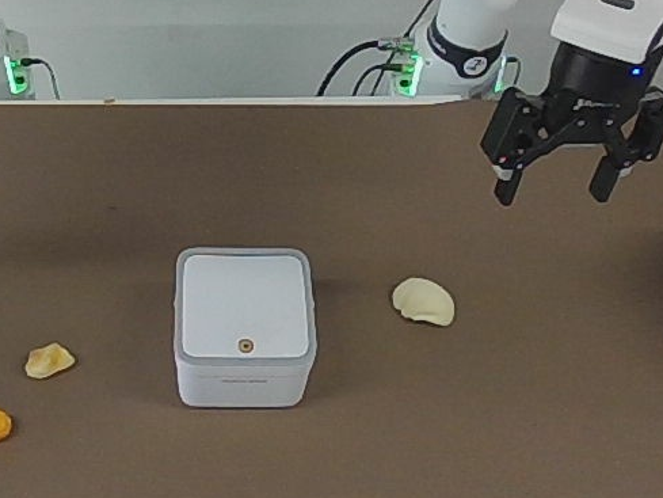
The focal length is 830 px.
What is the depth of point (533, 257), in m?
1.08
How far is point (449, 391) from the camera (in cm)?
97.5
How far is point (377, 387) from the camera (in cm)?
97.4
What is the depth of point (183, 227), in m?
1.11
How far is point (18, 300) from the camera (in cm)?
103.7
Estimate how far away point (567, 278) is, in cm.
106.7
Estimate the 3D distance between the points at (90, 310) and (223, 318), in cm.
22.2
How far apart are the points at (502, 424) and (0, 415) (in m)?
0.57
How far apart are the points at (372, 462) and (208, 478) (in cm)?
18.3
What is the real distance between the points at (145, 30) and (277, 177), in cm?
88.9
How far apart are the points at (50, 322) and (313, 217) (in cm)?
37.4
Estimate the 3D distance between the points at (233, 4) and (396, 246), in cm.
97.1
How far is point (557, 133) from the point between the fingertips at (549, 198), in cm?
8.3
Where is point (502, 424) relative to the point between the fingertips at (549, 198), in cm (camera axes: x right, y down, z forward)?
3.1, 24.0, 21.8
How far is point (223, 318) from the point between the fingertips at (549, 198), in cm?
34.3
